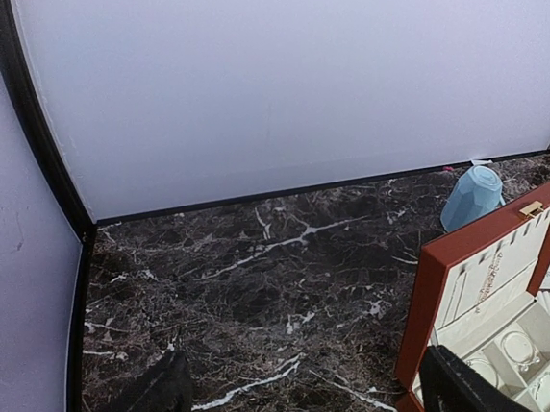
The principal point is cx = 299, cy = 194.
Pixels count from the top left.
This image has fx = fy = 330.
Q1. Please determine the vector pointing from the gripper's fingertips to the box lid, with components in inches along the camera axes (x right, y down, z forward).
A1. (6.3, 0.4, 6.6)

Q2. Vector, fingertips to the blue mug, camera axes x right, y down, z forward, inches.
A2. (10.3, -2.0, 14.0)

